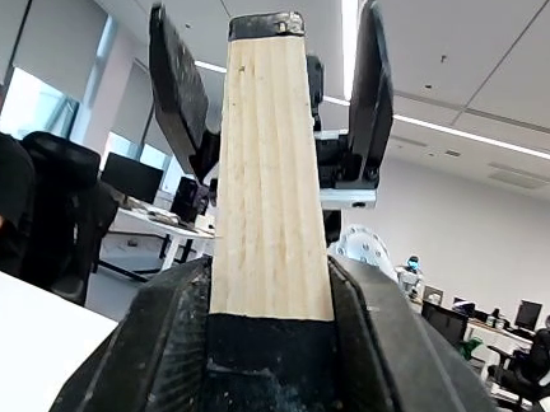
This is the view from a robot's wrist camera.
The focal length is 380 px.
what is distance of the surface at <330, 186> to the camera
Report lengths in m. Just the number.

0.211

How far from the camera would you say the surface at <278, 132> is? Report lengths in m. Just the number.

0.120

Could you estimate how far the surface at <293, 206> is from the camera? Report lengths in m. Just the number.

0.102

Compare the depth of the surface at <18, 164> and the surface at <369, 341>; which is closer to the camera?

surface at <369, 341>

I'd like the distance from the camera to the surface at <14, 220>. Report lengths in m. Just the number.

0.986

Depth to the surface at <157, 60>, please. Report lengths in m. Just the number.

0.158

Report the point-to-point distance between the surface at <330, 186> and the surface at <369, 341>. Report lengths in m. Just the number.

0.155

